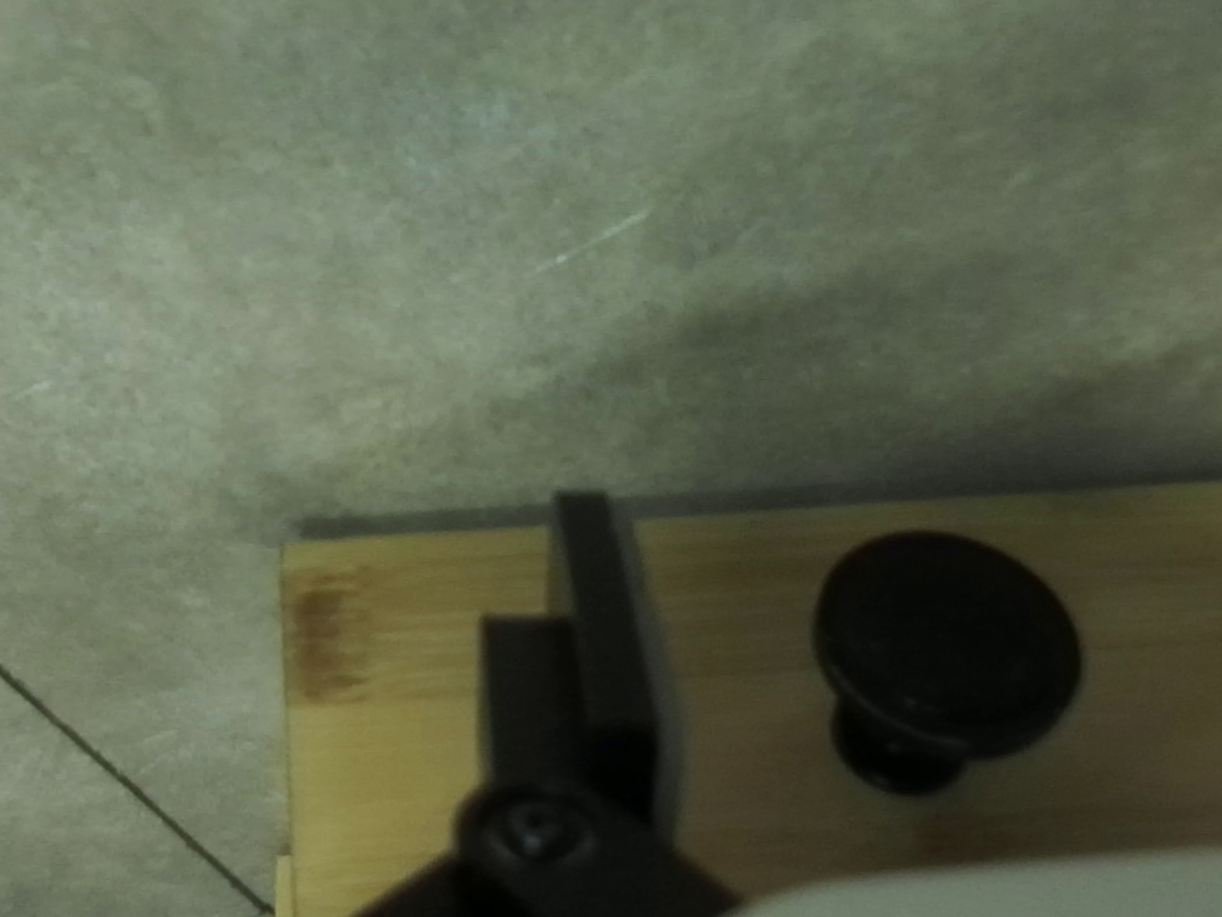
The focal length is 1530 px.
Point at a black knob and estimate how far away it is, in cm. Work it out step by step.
Pixel: (943, 637)
Endpoints: (883, 535), (989, 758)
Apparent size = √((989 − 883)² + (758 − 535)²) = 247 px
Actual size ≈ 3.0 cm
Depth = focal length × actual size / apparent size = 1530 × 3.0 / 247 = 18.6 cm
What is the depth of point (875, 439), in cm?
22.0
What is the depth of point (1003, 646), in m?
0.177
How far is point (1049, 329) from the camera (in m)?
0.205
